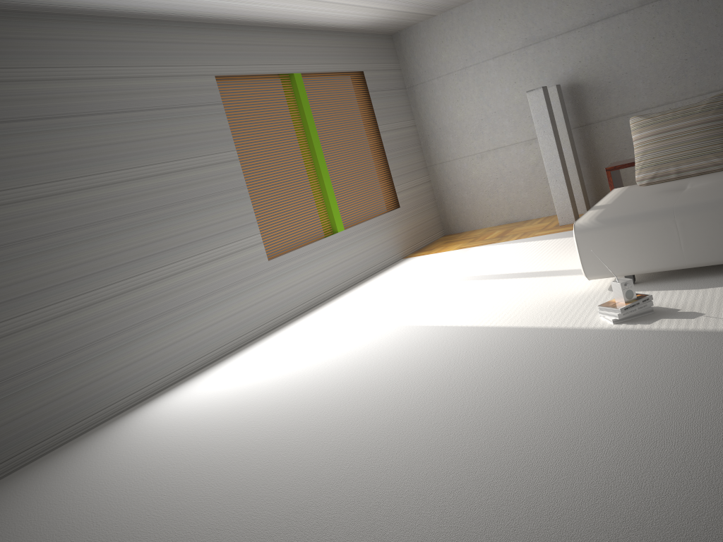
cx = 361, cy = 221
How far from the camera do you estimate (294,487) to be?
2.83 metres

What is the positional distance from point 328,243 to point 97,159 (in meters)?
2.92

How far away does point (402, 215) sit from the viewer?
8.66m

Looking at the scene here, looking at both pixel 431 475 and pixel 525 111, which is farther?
pixel 525 111

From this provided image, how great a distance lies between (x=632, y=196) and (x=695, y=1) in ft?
11.8

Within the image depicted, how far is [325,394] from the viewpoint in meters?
3.94

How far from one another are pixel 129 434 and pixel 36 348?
90 cm

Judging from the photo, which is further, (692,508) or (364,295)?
(364,295)

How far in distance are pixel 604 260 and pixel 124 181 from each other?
381 cm

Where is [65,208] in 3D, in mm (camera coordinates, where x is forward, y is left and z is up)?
(4707, 2234, 95)

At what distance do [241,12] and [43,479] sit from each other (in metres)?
4.46

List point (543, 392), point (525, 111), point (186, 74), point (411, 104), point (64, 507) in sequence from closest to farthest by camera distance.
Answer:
point (543, 392) < point (64, 507) < point (186, 74) < point (525, 111) < point (411, 104)

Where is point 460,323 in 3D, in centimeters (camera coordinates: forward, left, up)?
(468, -74, -77)

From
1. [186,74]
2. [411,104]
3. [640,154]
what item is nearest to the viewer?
[640,154]

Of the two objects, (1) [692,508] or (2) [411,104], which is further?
(2) [411,104]

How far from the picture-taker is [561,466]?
7.89ft

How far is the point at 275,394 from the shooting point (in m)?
4.21

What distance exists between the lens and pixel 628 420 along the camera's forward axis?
8.57ft

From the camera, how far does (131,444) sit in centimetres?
402

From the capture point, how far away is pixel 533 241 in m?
7.16

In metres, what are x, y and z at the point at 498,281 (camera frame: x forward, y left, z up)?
(5.69, -1.24, -0.55)

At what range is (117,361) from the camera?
15.8 feet

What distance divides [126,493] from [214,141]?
3.56 m
